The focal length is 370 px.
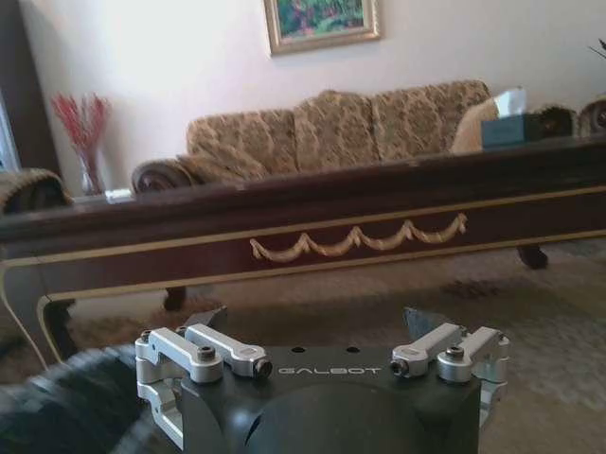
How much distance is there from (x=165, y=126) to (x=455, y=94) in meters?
2.08

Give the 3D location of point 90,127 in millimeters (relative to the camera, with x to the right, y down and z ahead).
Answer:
(-1546, -761, 2731)

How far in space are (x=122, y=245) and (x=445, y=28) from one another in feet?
8.89

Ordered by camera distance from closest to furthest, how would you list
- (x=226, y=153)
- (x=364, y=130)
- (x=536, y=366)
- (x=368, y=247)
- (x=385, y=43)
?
(x=368, y=247)
(x=536, y=366)
(x=226, y=153)
(x=364, y=130)
(x=385, y=43)

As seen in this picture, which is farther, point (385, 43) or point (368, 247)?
point (385, 43)

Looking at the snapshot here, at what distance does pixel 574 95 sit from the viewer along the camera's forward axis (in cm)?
260.7

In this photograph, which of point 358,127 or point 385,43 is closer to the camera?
point 358,127

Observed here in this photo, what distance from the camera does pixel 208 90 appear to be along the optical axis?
2.76 metres

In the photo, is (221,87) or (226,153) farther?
(221,87)

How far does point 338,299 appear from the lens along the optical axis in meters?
1.46

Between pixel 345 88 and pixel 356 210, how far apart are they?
2.19m

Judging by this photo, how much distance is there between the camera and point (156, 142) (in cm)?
284.5

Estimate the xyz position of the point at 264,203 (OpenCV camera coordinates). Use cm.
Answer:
(-7.1, -5.3, 77.2)

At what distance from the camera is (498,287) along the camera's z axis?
4.426 ft

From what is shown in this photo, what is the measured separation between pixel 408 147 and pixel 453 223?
5.734 ft

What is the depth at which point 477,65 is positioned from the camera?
262.4 cm

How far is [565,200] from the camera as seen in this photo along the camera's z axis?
2.459ft

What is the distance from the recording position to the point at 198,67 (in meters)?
2.73

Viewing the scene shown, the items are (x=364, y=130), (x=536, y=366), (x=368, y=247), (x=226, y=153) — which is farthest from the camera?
(x=364, y=130)

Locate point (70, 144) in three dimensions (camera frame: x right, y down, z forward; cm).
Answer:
(-178.5, -66.9, 287.7)

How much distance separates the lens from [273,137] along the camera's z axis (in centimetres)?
248.4

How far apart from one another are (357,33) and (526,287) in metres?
2.12

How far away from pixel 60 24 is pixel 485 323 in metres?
3.37
